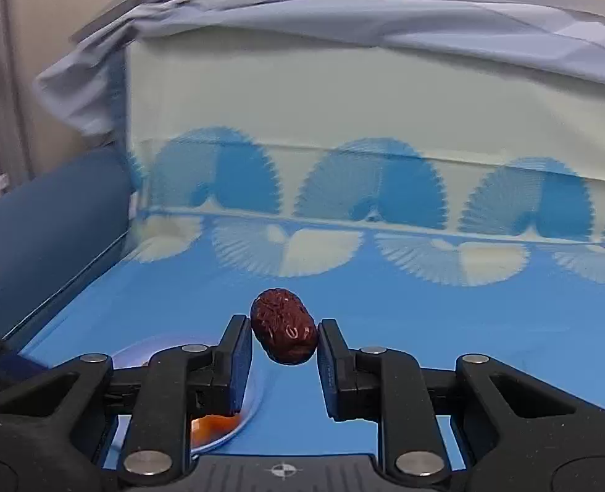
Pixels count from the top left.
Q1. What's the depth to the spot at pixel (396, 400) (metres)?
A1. 0.079 m.

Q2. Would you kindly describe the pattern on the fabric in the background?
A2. The fabric has a row of fan-like leaf or shell shapes in blue and cream.

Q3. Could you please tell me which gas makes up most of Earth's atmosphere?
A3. Nitrogen makes up most of Earth's atmosphere, at about 78 percent.

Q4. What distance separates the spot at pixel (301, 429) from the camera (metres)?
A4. 0.460 m.

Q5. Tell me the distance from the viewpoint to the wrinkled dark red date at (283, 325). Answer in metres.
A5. 0.139 m.

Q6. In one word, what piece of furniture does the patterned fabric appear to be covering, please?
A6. Bed

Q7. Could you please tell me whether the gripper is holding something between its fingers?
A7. Yes, the gripper is holding something between its fingers.

